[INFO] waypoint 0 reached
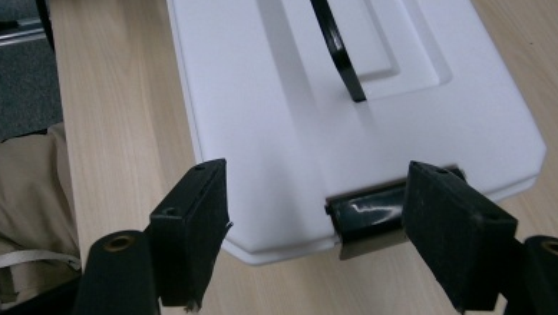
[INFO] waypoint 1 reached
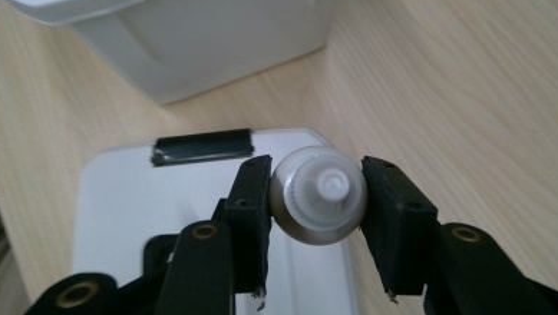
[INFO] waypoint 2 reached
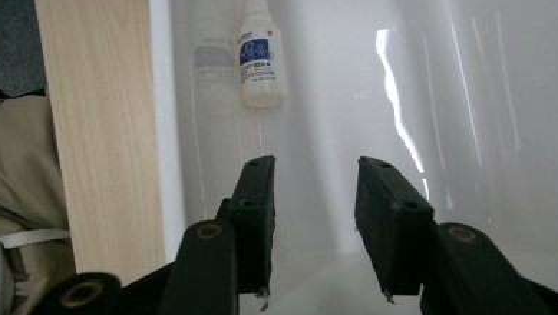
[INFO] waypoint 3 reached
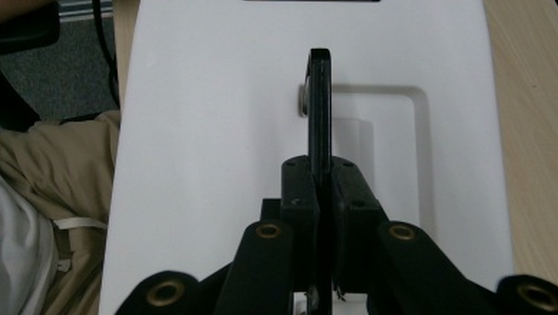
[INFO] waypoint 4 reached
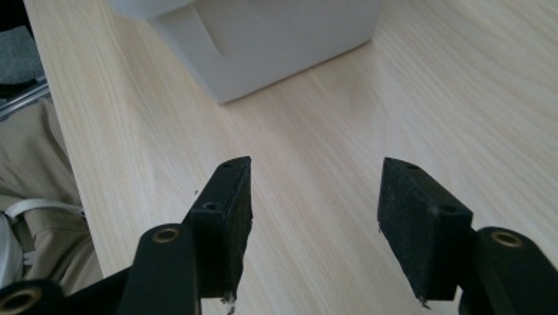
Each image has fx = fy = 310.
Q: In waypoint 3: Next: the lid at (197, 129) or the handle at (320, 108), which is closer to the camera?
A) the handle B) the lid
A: A) the handle
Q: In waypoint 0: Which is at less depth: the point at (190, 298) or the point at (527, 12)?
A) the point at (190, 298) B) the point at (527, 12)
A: A) the point at (190, 298)
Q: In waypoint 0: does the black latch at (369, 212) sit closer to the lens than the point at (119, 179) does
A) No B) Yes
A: B) Yes
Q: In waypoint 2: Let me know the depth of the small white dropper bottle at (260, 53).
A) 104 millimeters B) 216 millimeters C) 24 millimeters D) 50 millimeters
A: B) 216 millimeters
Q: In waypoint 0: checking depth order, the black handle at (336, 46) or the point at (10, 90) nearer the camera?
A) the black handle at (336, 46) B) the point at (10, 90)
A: A) the black handle at (336, 46)
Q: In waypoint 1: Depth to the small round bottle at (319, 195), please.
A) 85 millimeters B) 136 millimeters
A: A) 85 millimeters
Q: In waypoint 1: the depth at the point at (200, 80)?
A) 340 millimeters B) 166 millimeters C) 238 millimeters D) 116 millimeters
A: C) 238 millimeters
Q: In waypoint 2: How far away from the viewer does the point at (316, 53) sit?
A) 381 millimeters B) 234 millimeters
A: B) 234 millimeters
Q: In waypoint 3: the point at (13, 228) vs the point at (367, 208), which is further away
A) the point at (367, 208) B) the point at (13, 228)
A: B) the point at (13, 228)
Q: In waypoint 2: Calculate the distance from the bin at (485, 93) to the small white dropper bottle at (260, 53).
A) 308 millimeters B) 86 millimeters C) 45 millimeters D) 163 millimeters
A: D) 163 millimeters
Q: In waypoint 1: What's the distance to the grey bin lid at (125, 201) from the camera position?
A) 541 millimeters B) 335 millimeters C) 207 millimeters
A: C) 207 millimeters
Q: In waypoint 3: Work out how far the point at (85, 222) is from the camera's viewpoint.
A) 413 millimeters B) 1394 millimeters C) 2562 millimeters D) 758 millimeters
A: A) 413 millimeters
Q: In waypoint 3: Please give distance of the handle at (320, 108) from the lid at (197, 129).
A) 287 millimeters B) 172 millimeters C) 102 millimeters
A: C) 102 millimeters
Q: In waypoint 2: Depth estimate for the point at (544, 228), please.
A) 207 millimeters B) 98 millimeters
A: A) 207 millimeters
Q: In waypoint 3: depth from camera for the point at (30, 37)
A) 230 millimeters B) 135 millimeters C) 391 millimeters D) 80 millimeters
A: C) 391 millimeters
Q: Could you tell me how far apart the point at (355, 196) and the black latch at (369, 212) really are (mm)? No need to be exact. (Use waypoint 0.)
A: 10 millimeters
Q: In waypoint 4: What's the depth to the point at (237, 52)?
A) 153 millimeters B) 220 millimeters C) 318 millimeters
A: B) 220 millimeters
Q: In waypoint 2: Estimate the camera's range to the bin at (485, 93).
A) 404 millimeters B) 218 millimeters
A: B) 218 millimeters
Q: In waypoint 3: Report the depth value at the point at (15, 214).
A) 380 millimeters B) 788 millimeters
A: A) 380 millimeters
